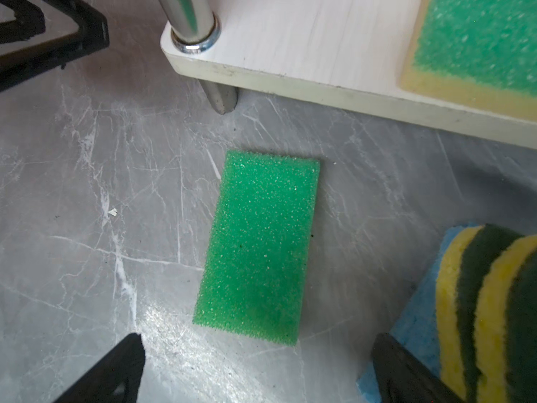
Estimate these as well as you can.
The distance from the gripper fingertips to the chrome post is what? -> 154 mm
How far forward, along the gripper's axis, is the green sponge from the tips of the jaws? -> 71 mm
